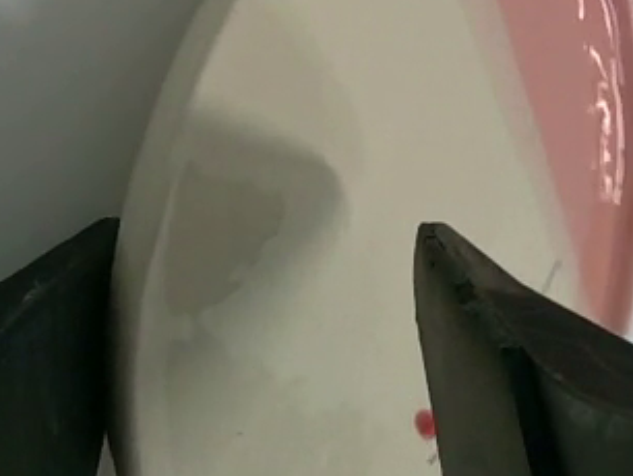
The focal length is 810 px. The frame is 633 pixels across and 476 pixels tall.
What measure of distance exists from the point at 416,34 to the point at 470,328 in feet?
0.28

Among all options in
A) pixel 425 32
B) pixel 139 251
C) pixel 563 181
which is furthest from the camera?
pixel 563 181

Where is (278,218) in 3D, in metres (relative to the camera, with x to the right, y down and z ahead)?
(-0.007, -0.004, 0.153)

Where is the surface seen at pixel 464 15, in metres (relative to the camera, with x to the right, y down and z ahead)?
(0.033, -0.050, 0.179)

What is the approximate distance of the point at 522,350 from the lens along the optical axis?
8.7 centimetres

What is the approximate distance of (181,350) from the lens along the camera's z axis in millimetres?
143

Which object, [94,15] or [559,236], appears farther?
[559,236]

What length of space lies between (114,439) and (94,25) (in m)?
0.07

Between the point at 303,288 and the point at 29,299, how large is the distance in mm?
66

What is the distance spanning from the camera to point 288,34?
144 mm

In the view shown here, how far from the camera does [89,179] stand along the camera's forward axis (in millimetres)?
141

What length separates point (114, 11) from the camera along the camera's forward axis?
0.443ft

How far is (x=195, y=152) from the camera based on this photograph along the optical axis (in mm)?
136

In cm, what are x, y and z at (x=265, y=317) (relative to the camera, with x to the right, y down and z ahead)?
(-1.0, 1.5, 15.6)

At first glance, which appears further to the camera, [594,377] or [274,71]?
[274,71]

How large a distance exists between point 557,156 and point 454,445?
0.401ft

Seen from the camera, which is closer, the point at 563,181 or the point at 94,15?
the point at 94,15

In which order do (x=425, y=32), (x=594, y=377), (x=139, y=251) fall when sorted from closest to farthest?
(x=594, y=377), (x=139, y=251), (x=425, y=32)

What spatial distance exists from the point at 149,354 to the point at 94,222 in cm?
2.6

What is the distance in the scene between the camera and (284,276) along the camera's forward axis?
157 mm

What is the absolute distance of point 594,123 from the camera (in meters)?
0.23

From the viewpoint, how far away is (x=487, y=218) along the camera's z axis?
0.662ft

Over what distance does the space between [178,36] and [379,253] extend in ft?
0.21
